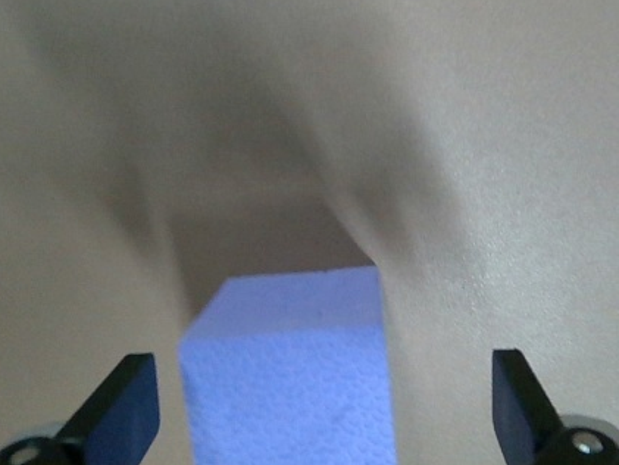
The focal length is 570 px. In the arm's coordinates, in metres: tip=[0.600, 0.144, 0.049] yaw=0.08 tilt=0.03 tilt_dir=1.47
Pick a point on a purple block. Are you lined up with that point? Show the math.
Purple block: pixel (288, 386)
Going straight down, the gripper lands at: (326, 358)
Gap right in the image ~ -0.010 m
Gap up in the image ~ -0.003 m
Image right, in the arm's axes = (cos(yaw), sin(yaw)) = (cos(0.08), sin(0.08)) = (0.997, 0.080)
Image up, in the arm's axes = (-sin(yaw), cos(yaw)) = (-0.080, 0.997)
Move = gap right * image right + gap up * image up = -0.010 * (0.997, 0.080) + (-0.003) * (-0.080, 0.997) = (-0.010, -0.004) m
Goal = tip + move = (0.600, 0.144) + (-0.010, -0.004) = (0.590, 0.140) m
Length of the move = sqrt((-0.010)**2 + (-0.004)**2) = 0.011 m
Lined up (within 0.02 m)? 0.011 < 0.02, so yes
